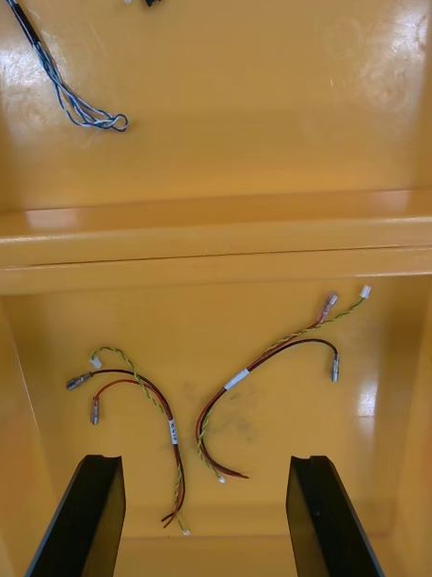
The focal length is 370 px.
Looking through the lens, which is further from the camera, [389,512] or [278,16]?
[389,512]

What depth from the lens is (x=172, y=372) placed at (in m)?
0.278

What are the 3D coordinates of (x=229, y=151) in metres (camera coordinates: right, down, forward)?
(0.008, -0.083, 0.223)

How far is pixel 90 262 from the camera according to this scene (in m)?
0.183

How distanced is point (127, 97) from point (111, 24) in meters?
0.037

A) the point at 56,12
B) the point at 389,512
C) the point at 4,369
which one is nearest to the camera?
the point at 56,12

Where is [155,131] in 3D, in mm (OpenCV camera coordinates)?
(-36, -93, 219)

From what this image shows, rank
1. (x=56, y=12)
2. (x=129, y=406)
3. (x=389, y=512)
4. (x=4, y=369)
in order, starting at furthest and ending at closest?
(x=389, y=512), (x=129, y=406), (x=4, y=369), (x=56, y=12)

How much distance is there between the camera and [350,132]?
221mm

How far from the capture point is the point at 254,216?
191 mm

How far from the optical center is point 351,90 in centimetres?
21.3

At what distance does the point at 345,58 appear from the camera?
0.207m

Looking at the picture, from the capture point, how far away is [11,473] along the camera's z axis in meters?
0.266

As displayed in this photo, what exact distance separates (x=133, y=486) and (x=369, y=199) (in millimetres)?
292

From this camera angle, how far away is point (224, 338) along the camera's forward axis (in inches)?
10.59

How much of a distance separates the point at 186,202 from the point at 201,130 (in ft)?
0.141

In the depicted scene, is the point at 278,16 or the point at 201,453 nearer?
the point at 278,16

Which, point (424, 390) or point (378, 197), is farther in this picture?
point (424, 390)

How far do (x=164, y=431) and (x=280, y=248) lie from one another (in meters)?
0.192

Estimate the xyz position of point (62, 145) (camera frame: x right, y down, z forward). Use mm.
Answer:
(-93, -87, 222)

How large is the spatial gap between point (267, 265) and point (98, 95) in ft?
0.459

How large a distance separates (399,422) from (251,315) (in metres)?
0.153

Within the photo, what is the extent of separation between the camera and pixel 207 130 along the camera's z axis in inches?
8.63
